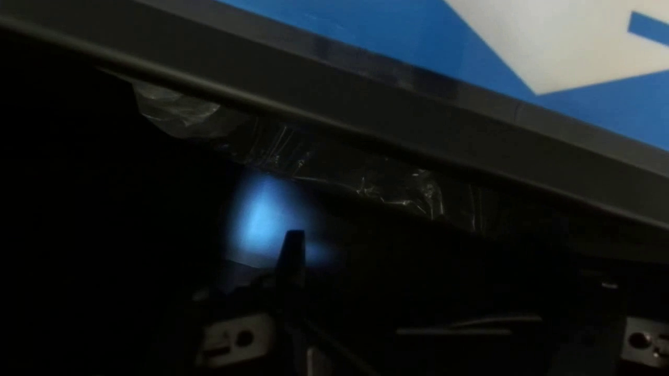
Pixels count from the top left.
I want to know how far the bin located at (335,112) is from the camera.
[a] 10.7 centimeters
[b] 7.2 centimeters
[a]
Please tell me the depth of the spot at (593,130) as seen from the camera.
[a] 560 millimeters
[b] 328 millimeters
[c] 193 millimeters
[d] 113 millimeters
[d]
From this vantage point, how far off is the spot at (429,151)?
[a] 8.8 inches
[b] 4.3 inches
[b]
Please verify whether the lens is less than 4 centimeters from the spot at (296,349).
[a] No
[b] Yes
[a]
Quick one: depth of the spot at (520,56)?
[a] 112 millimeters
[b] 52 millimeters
[a]
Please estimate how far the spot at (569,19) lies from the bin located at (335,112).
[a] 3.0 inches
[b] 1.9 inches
[a]
